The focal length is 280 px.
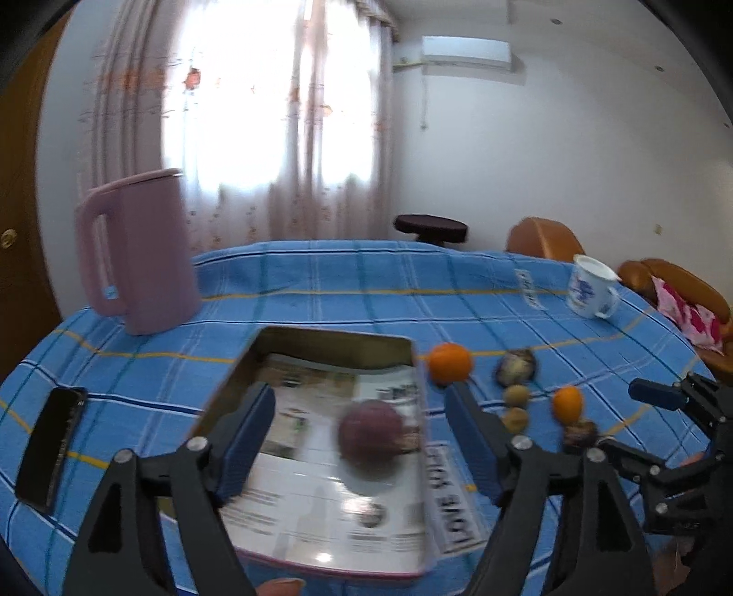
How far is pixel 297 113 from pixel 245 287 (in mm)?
1190

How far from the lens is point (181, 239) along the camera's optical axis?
31.8 cm

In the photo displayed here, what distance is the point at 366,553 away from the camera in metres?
0.12

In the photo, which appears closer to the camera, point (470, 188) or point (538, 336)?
point (538, 336)

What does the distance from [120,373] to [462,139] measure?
2718 mm

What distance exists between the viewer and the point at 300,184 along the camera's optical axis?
1.35 meters

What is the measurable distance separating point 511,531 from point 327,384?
0.23 metres

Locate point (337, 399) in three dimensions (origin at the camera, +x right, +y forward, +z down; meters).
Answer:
(-0.019, 0.242, 0.077)

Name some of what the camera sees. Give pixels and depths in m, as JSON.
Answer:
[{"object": "paper-lined tin", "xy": [339, 342], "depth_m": 0.262}]

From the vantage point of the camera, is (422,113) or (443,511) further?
(422,113)

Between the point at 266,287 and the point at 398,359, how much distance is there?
0.842 feet

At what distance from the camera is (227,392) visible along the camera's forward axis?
192 millimetres

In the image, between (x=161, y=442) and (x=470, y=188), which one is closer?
(x=161, y=442)

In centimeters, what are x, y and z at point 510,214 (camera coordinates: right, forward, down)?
(136.2, 213.9, -88.6)

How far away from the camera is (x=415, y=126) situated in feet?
7.02

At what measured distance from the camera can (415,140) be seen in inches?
86.99

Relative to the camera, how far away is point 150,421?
0.19 metres

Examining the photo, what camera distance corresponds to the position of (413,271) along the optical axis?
0.45 m
